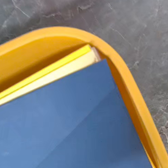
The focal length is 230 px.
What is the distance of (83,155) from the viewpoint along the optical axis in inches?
6.26

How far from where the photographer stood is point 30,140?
15.8cm

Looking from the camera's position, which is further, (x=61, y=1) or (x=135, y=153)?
(x=61, y=1)

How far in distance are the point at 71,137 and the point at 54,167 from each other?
23mm

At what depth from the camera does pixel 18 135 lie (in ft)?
0.516

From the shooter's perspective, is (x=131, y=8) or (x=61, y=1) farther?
(x=61, y=1)

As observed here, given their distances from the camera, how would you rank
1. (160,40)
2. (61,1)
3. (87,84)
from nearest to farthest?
(87,84) → (160,40) → (61,1)

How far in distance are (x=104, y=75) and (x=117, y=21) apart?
95 mm

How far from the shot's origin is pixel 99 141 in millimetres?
156

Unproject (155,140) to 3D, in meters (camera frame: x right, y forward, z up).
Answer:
(0.041, 0.129, -0.031)

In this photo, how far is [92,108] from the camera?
0.150 m

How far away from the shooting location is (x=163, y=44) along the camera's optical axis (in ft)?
0.676

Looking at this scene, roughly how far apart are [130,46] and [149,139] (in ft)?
0.343

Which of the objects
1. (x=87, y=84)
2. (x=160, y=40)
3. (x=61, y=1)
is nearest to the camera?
(x=87, y=84)

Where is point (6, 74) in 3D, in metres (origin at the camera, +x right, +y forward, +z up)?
(-0.049, 0.186, 0.005)

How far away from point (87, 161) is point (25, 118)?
0.152 ft

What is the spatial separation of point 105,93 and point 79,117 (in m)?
0.022

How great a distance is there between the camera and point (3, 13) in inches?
10.13

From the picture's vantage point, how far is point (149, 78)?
0.204 m

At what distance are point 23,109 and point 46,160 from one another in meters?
0.035

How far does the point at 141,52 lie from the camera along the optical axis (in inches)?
8.29

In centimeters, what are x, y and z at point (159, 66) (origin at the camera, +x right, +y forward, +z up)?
(6.8, 20.3, 1.6)

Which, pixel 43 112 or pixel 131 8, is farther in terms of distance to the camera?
pixel 131 8
